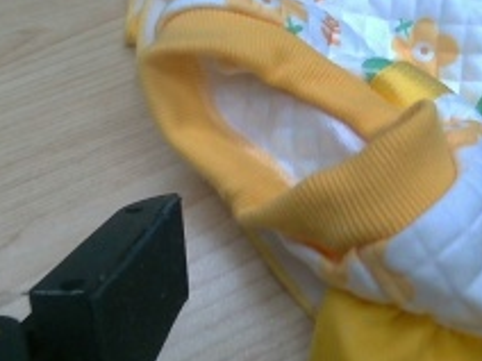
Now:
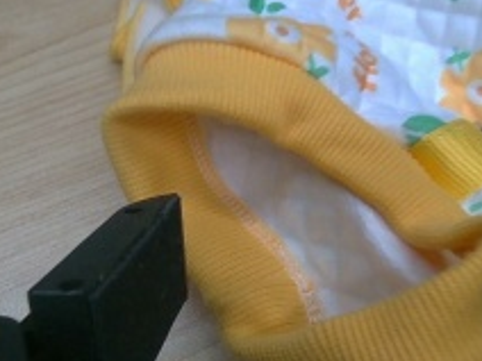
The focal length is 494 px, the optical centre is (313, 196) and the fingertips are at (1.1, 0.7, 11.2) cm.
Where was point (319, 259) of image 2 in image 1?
[304, 169]
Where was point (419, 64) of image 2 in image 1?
[374, 34]
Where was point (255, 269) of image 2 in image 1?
[256, 174]
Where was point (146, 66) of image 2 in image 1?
[165, 29]
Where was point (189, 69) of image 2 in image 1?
[199, 26]
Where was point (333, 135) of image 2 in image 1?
[309, 71]
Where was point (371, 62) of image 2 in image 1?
[335, 25]
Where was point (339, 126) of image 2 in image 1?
[314, 64]
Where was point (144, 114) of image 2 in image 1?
[169, 57]
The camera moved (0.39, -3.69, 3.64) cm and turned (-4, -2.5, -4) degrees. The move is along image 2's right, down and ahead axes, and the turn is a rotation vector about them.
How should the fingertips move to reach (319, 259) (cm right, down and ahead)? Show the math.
Same point in image 1: (304, 169)
Lens distortion: small
Corrected for the turn = (304, 169) rotated by (4, 2.5, 4) degrees = (329, 134)
Shift in y = 134 - 259 = -125 px
Pixels from centre = 134 - 196 = -62 px
Depth = (focal length × move down - pixels from centre × move ahead) / shift = (494 × (-3.69) - (-62) × 3.64) / (-125) = (-1822.86 - (-225.68)) / (-125) = -1597.18 / (-125) = 12.8 cm
Right of the camera = (x - centre x) × depth / focal length = (319 - 313) × 12.8 / 494 = 0.2 cm
Down from the camera = (y - centre y) × depth / focal length = (259 - 196) × 12.8 / 494 = 1.6 cm
Offset = (right, down, depth) - fingertips = (0.2, 1.6, 12.8) - (1.1, 0.7, 11.2) = (-0.9, 0.9, 1.6) cm
Between the fingers? maybe
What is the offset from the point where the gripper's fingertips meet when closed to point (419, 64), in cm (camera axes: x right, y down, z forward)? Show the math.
Same point in image 1: (374, 34)
Lens distortion: small
Corrected for the turn = (374, 34) rotated by (4, 2.5, 4) degrees = (411, -1)
Shift in y = -1 - 64 = -65 px
Pixels from centre = -1 - 196 = -197 px
Depth = (focal length × move down - pixels from centre × move ahead) / shift = (494 × (-3.69) - (-197) × 3.64) / (-65) = (-1822.86 - (-717.08)) / (-65) = -1105.78 / (-65) = 17.0 cm
Right of the camera = (x - centre x) × depth / focal length = (419 - 313) × 17.0 / 494 = 3.6 cm
Down from the camera = (y - centre y) × depth / focal length = (64 - 196) × 17.0 / 494 = -4.5 cm
Offset = (right, down, depth) - fingertips = (3.6, -4.5, 17.0) - (1.1, 0.7, 11.2) = (2.5, -5.2, 5.8) cm
Between the fingers? no
